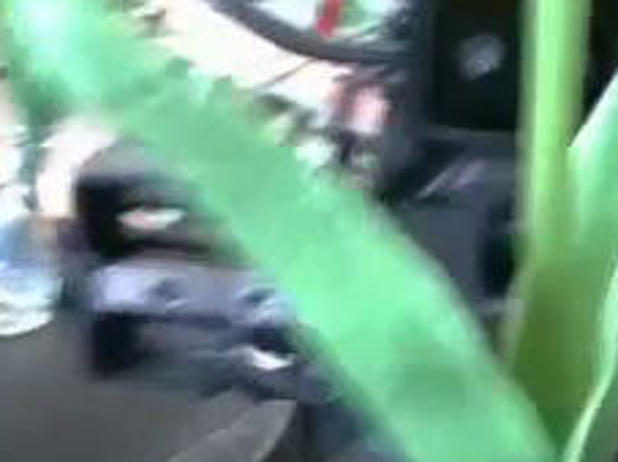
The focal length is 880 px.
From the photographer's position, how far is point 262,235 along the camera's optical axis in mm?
99

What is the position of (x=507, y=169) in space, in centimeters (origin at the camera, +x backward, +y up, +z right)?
(-19.9, 1.4, 4.6)

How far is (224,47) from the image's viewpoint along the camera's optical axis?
1810 mm

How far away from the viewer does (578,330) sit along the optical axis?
4.48 inches

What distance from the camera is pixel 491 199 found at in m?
0.197

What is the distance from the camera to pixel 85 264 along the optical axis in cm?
20.7

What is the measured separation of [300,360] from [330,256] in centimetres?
10.5

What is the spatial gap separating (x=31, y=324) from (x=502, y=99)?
54.0 centimetres

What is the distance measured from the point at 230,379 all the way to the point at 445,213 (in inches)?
2.60

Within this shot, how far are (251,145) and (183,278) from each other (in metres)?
0.106

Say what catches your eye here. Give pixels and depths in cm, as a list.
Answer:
- stem (537, 343): 11.7 cm

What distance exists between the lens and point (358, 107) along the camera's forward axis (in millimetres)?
1694

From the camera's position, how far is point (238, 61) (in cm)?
180.6

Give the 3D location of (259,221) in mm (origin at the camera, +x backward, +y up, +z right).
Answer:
(-99, 1, -5)

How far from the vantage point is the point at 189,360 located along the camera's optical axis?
0.703 feet
